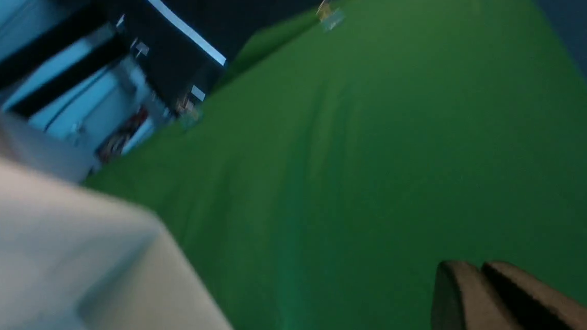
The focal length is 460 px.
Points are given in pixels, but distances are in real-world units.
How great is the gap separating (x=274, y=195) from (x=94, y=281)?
0.246 meters

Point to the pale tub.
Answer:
(68,243)

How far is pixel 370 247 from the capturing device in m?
0.652

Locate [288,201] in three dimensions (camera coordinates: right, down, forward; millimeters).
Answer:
(-6, 50, 639)

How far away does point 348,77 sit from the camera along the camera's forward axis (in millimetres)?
683

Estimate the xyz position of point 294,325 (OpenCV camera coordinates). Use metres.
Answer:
(0.001, 0.215, 0.619)

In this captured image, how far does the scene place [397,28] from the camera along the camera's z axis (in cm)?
70.7

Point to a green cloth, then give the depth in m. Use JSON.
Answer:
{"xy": [377, 166], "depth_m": 0.670}

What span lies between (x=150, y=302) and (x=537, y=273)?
1.797 feet

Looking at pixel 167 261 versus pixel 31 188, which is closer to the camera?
pixel 31 188

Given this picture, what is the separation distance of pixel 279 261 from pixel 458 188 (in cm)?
28.3

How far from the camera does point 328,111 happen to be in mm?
671

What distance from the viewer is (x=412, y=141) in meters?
0.681

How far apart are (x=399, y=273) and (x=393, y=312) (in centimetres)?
5.4

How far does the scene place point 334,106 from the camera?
2.210 ft

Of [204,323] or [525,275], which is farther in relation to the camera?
[204,323]

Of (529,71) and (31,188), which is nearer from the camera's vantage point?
(31,188)

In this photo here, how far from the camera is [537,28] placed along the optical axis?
30.18 inches

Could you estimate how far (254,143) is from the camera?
0.653 metres
